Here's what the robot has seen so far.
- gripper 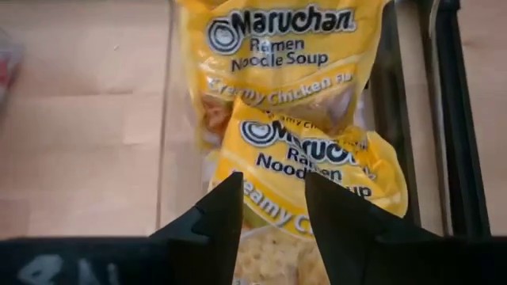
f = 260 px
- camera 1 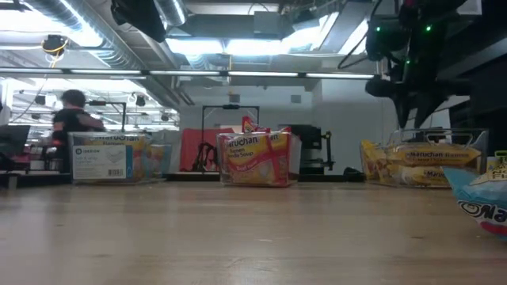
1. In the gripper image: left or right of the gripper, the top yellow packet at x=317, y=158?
Right
